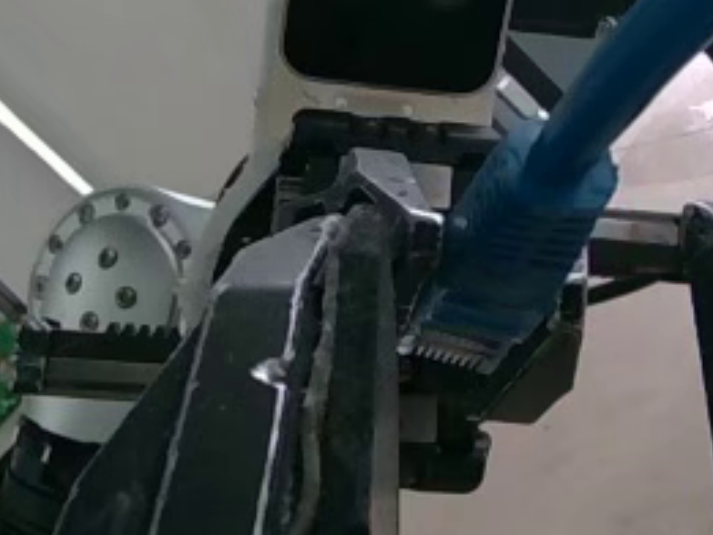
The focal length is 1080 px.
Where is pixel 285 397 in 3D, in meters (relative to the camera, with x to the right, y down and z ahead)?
(-0.004, 0.008, 0.069)

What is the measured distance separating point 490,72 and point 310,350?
0.477 feet

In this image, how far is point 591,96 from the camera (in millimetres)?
84

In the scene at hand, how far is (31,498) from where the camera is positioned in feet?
1.035

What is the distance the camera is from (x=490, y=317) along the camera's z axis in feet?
0.388

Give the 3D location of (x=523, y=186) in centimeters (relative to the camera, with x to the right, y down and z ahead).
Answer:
(1.5, -0.7, 9.6)

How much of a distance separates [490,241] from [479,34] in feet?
0.364

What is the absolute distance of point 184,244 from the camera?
0.294 meters

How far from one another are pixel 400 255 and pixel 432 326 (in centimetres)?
1.4

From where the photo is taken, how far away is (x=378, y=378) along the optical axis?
0.075 meters

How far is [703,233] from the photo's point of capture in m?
0.089

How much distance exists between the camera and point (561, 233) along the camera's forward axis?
0.321 feet

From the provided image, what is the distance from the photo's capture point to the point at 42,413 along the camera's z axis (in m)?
0.306

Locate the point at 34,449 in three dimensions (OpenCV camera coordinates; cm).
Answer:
(-8.9, 5.0, 31.2)

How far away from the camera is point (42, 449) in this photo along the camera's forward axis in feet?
1.020

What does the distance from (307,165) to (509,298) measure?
0.093 metres
